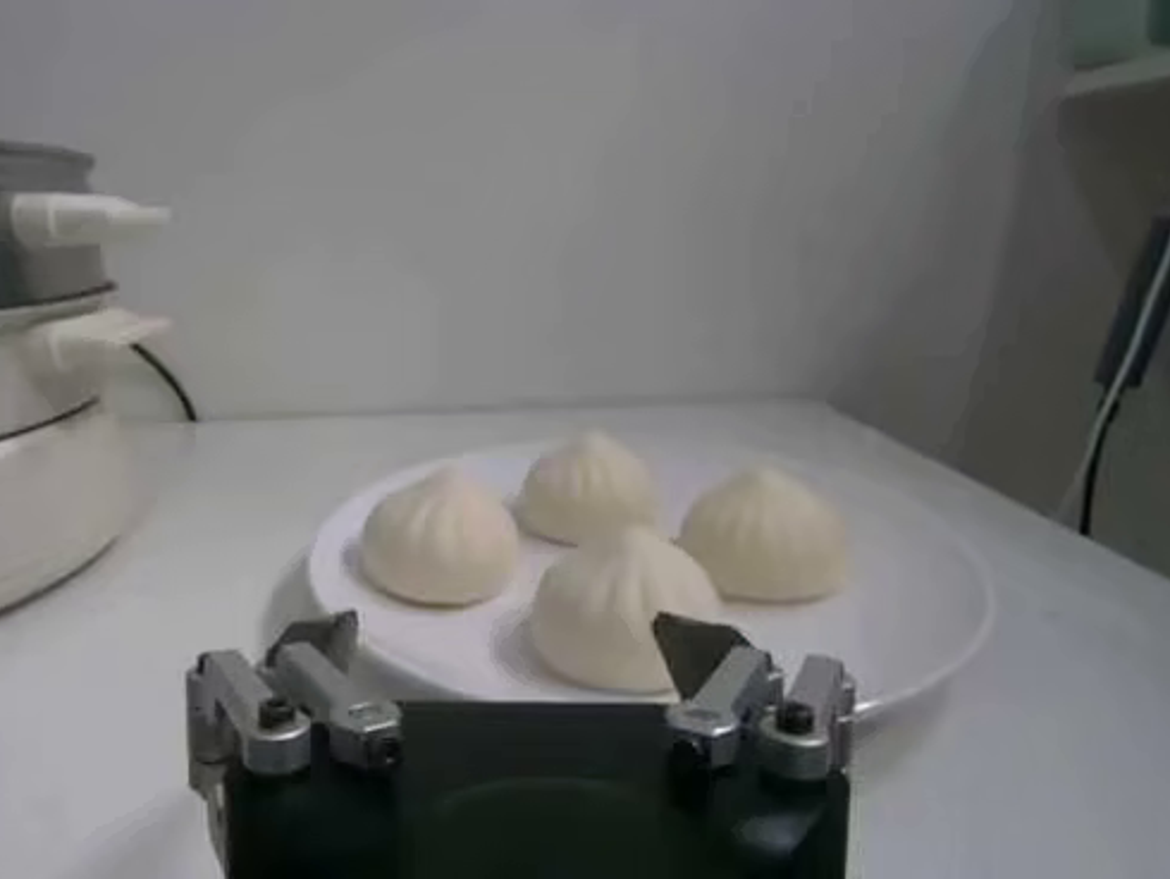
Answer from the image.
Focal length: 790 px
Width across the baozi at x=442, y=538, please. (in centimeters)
7.5

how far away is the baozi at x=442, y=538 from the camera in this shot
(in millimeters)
359

